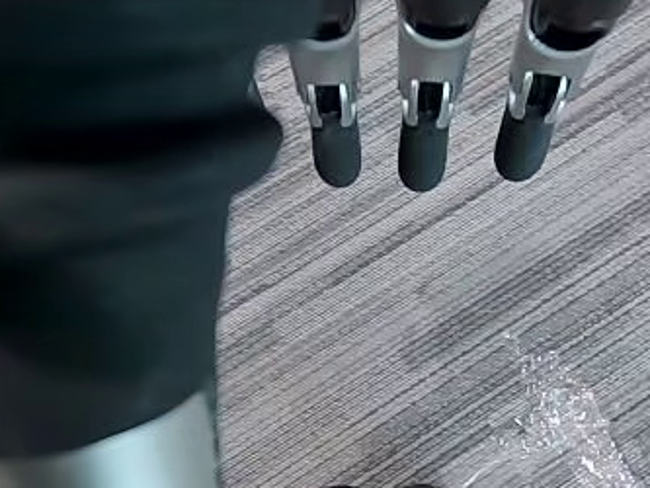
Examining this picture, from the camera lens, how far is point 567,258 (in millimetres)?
555

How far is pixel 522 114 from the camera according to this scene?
0.572ft

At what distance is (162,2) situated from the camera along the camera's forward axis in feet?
0.155

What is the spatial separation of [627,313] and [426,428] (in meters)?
0.219

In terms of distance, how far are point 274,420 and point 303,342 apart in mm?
79

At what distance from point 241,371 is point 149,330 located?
0.533 m

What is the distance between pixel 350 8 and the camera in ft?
0.412

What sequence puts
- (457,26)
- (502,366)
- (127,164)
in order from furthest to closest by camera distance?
(502,366) → (457,26) → (127,164)

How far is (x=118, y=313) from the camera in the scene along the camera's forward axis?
55mm

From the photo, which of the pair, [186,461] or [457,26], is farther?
[457,26]

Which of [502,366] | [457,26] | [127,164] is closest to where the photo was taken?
[127,164]

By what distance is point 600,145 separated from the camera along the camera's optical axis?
0.592 m

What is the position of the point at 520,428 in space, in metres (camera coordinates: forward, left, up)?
(0.505, -0.176, -0.166)

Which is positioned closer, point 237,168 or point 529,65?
point 237,168

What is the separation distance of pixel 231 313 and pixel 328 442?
16.2 cm

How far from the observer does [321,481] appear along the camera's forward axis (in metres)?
0.522

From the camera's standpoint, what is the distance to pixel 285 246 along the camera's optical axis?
1.996ft

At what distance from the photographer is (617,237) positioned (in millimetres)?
555

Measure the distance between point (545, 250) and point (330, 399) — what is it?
253 millimetres

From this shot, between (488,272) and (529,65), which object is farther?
(488,272)

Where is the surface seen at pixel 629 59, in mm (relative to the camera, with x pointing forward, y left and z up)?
(620, -320, 193)

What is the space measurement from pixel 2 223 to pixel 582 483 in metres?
0.543

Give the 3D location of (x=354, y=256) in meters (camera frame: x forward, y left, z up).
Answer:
(0.592, -0.029, -0.013)
